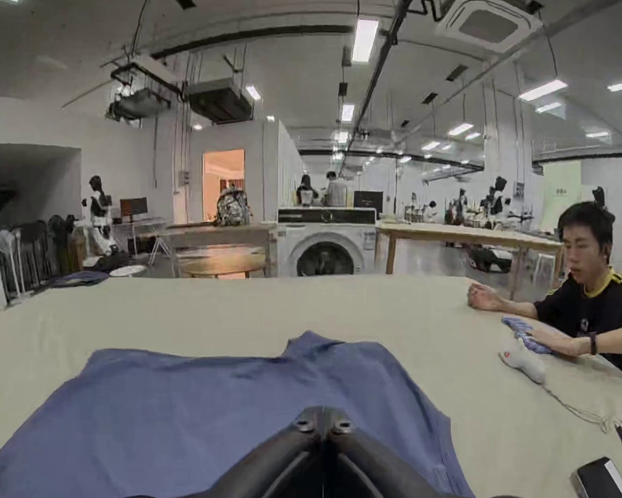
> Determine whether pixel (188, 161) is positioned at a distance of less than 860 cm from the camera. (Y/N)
Y.
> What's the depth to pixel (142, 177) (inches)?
215.6 in.
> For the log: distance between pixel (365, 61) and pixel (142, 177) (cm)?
530.1 cm.
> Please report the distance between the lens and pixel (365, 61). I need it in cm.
379.7 cm.
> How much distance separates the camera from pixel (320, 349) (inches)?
17.9 in.
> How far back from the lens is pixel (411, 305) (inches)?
29.7 in.
